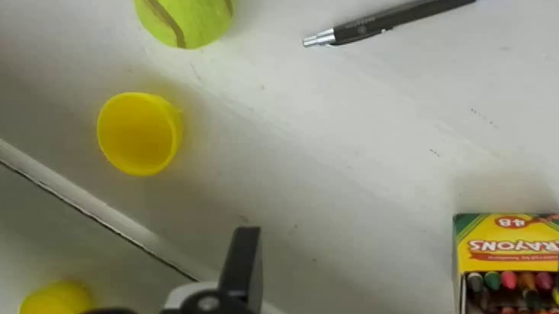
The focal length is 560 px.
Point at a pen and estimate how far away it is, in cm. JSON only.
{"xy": [442, 2], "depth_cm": 34.5}
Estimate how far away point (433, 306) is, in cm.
42.0
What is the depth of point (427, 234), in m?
0.402
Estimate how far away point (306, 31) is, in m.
0.372
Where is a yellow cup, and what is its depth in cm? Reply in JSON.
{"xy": [138, 128], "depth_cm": 40.4}
